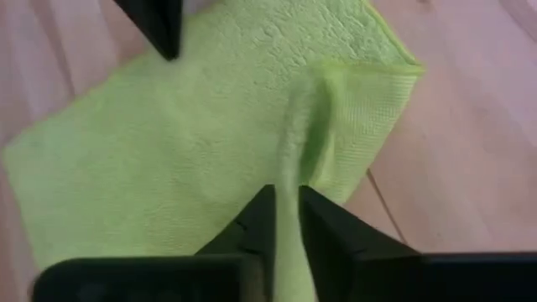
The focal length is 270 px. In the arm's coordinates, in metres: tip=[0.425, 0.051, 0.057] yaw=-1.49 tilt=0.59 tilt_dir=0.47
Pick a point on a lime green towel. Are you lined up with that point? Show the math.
Lime green towel: pixel (137, 171)
Spot straight below the gripper: (309, 198)
Gap right in the image ≈ -0.123 m
Gap up in the image ≈ 0.018 m
Image right, in the arm's axes = (cos(yaw), sin(yaw)) = (cos(-1.49), sin(-1.49)) = (0.081, -0.997)
Image up, in the arm's axes = (-sin(yaw), cos(yaw)) = (0.997, 0.081)
Move = gap right · image right + gap up · image up = -0.123 · (0.081, -0.997) + 0.018 · (0.997, 0.081) = (0.008, 0.124) m
Target = tip + move = (0.425, 0.051) + (0.008, 0.124) = (0.433, 0.175) m
Length of the move = √(0.008² + 0.124²) = 0.124 m
Lined up (within 0.02 m)? 0.124 ≥ 0.02, so no
